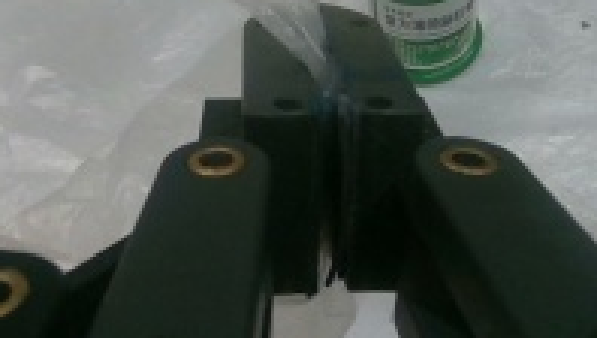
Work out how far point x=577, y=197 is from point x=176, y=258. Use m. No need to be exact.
0.15 meters
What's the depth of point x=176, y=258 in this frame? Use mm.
63 millimeters
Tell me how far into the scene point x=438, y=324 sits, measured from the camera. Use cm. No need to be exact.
8 centimeters
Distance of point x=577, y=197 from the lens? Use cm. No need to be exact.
19 centimeters
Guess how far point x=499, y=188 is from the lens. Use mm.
75 millimeters
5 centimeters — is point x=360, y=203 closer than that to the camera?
no
